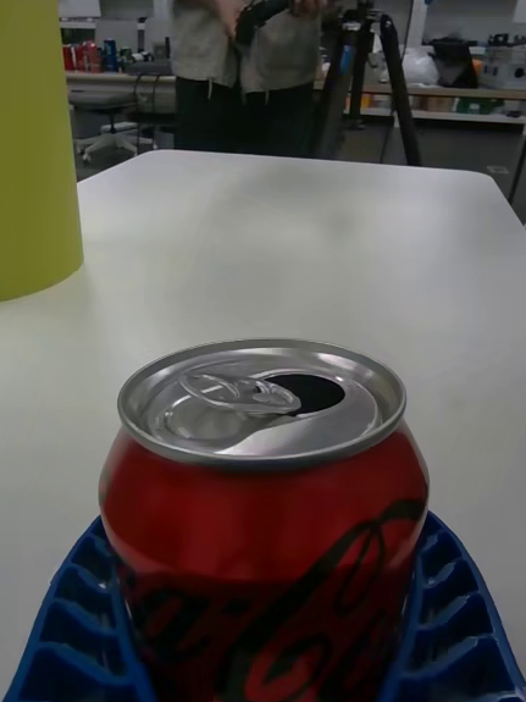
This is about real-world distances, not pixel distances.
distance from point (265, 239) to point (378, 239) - 12.5 cm
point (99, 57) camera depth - 255.9 cm
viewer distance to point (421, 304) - 39.8 cm
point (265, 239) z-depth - 52.2 cm
